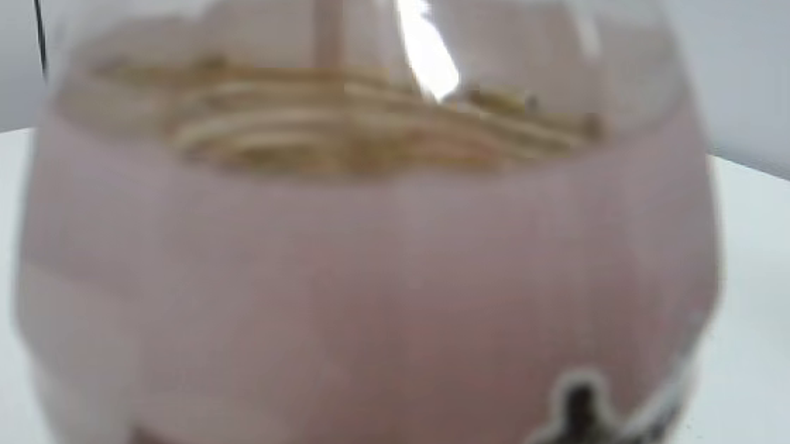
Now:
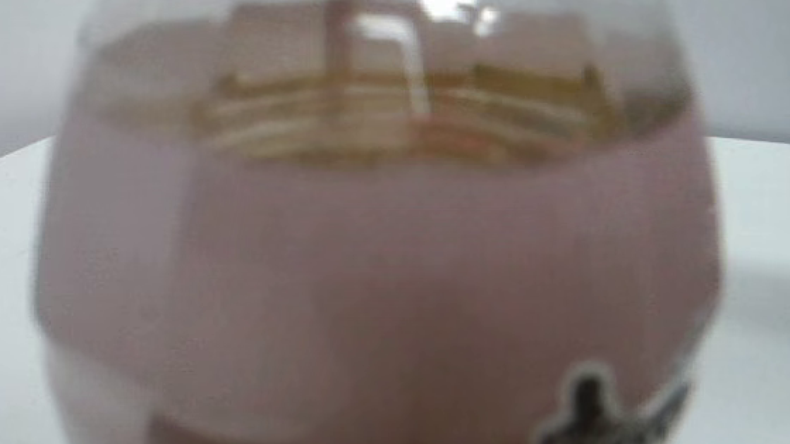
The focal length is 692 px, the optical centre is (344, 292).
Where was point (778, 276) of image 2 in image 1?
out of view
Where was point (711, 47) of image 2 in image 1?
out of view
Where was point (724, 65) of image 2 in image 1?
out of view
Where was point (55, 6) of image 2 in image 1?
out of view
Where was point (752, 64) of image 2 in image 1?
out of view
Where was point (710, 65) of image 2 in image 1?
out of view
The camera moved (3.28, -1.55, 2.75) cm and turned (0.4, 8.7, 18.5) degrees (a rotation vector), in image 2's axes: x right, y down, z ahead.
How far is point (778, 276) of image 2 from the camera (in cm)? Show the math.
Same point in image 1: out of view, so can't triangulate
Depth ~ 34.3 cm
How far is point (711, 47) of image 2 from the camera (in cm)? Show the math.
Same point in image 1: out of view, so can't triangulate
Depth ~ 47.6 cm
